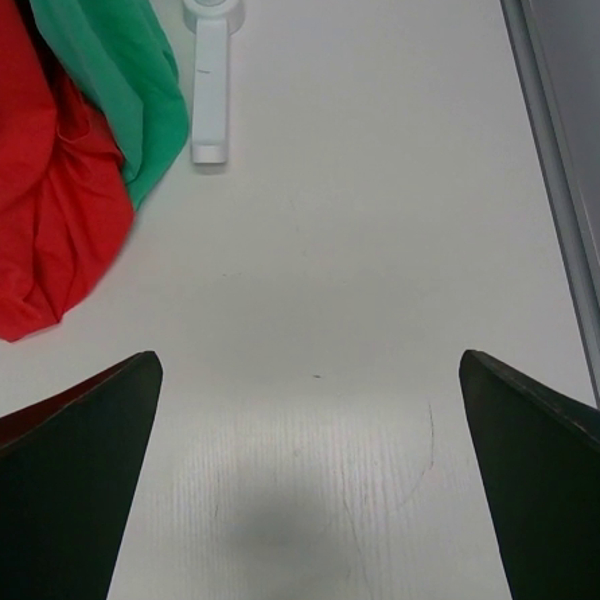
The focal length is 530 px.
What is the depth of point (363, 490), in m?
0.38
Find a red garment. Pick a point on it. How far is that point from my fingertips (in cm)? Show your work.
Where the fingertips would meet: pixel (307, 366), depth ~ 14.9 cm
Red garment: pixel (28, 215), depth ~ 40.0 cm
Ahead = object depth - fingertip depth = 40.0 - 14.9 = 25.1 cm
Right of the fingertips ~ -21.6 cm
Down from the fingertips ~ -8.5 cm
Distance = sqrt(ahead**2 + right**2 + down**2) = sqrt(25.1**2 + (-21.6)**2 + (-8.5)**2) = 34.2 cm
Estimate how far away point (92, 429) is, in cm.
10.6
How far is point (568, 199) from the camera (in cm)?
49.4
